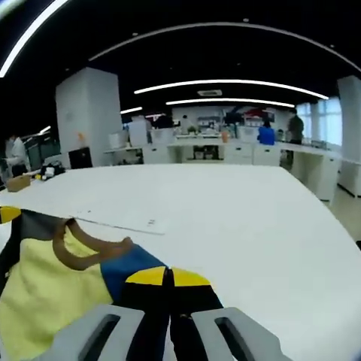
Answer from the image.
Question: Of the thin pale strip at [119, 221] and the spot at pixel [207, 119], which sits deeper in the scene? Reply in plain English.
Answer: Checking the thin pale strip at [119, 221] against the spot at pixel [207, 119], the farther from the camera turns out to be the spot at pixel [207, 119].

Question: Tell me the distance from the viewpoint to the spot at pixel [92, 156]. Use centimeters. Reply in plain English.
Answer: The distance between the lens and the spot at pixel [92, 156] is 246.1 cm.

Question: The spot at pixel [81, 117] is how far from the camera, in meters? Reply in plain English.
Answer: The camera is separated from the spot at pixel [81, 117] by 2.310 m.

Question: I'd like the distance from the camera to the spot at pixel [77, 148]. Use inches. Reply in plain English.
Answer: The estimated depth of the spot at pixel [77, 148] from the camera is 98.2 in.

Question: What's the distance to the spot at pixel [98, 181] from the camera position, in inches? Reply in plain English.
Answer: The spot at pixel [98, 181] sits 27.2 in from the camera.

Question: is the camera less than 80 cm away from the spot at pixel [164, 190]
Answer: Yes.

